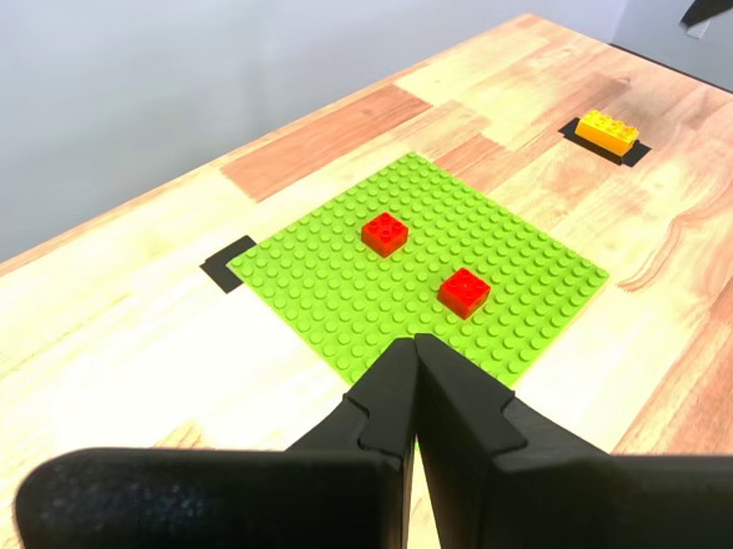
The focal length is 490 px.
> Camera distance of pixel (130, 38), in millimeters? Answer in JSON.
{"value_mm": 907}
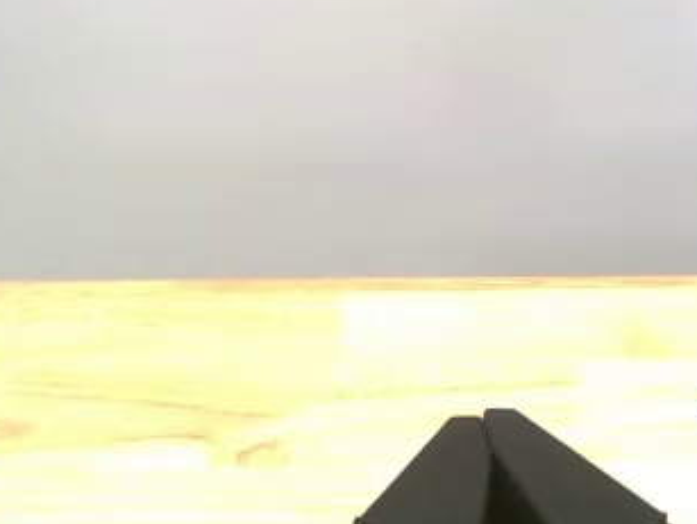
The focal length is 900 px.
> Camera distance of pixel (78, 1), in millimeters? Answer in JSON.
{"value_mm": 969}
